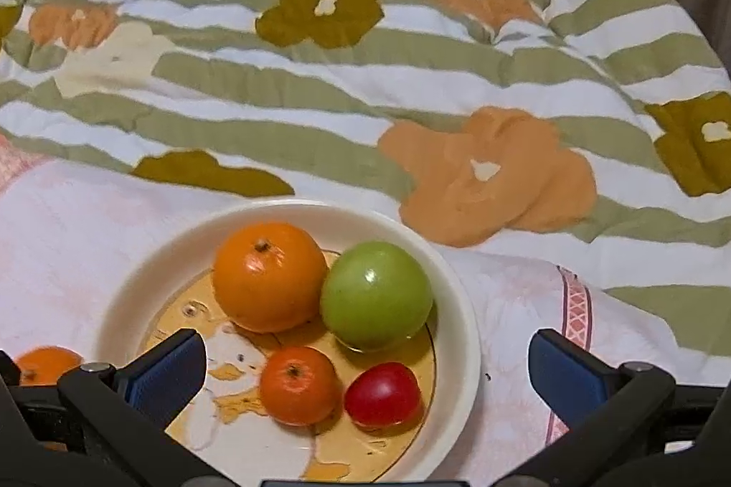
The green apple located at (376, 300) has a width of 5.5 cm.
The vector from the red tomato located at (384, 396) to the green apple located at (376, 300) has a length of 4.6 cm.
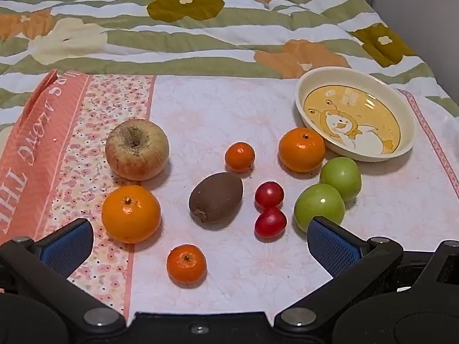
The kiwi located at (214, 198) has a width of 6.3 cm.
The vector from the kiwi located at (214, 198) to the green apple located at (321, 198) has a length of 11.3 cm.
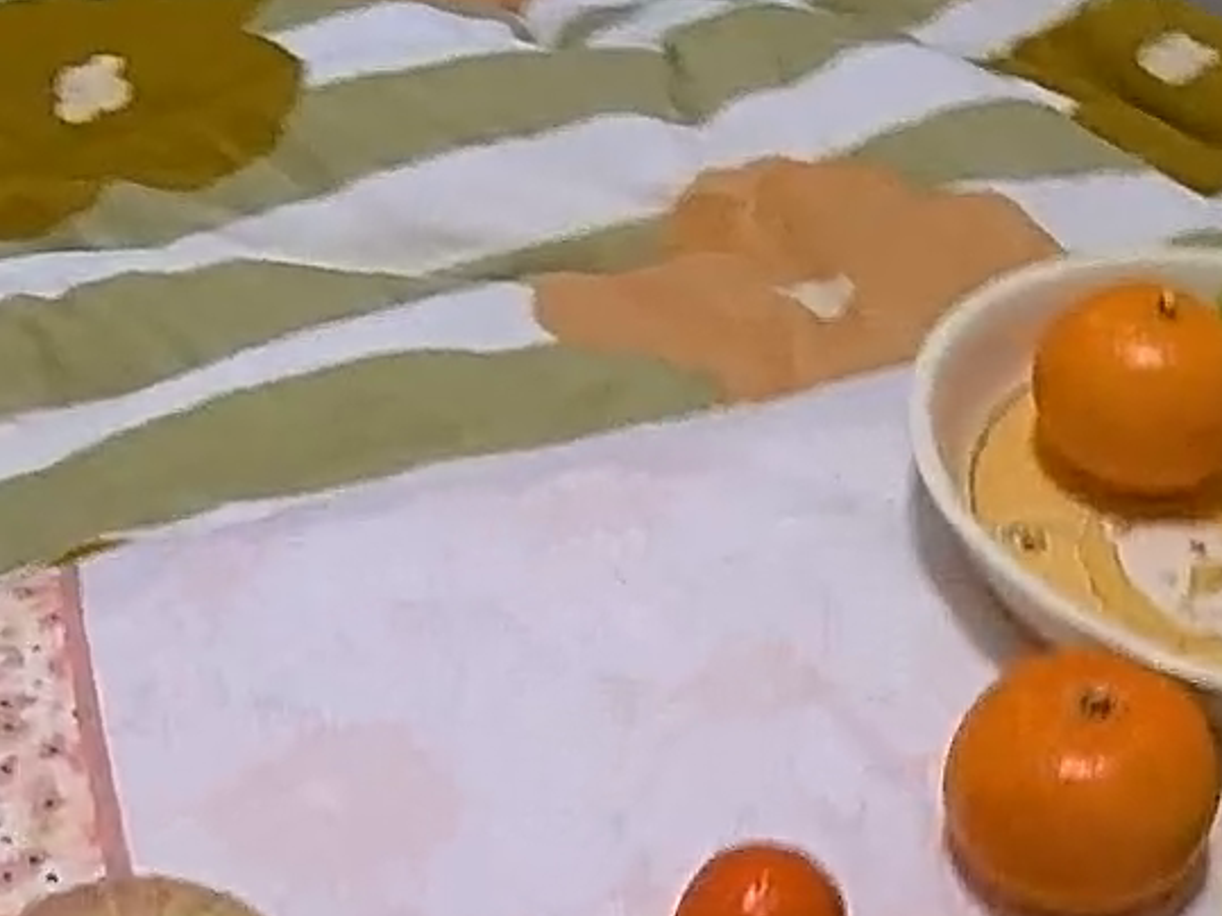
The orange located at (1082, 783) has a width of 5.8 cm.
